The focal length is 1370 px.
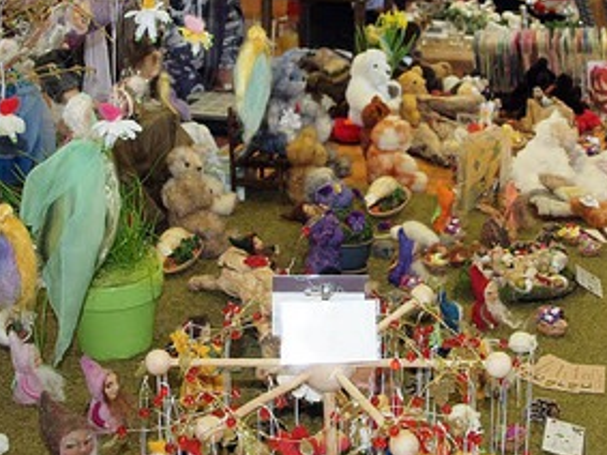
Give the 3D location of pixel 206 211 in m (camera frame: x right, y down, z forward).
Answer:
(-0.18, -0.03, 2.61)

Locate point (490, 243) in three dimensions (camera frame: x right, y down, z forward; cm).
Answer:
(35, 3, 253)

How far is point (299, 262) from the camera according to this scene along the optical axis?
2.57m

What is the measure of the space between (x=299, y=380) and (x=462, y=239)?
130cm

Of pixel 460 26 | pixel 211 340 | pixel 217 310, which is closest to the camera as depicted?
pixel 211 340

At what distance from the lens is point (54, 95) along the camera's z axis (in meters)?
3.06

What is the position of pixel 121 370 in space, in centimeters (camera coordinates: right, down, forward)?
(-27, 21, 210)

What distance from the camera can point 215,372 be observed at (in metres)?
1.70

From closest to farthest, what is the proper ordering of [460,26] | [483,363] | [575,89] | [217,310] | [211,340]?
[483,363] → [211,340] → [217,310] → [575,89] → [460,26]

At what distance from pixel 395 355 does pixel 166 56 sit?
5.07ft

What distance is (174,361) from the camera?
1544mm

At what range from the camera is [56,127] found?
2625 mm

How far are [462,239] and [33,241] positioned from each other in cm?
96

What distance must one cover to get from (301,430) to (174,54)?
1690mm

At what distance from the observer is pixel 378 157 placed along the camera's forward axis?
304 centimetres

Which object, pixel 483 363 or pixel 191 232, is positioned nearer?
pixel 483 363

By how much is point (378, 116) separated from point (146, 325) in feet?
4.05

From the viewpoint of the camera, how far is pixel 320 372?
55.1 inches

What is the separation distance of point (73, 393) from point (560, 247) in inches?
40.2

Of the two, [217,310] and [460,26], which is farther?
[460,26]

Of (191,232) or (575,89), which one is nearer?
(191,232)

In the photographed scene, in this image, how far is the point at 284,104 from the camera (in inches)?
119

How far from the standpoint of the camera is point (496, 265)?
2.40 meters
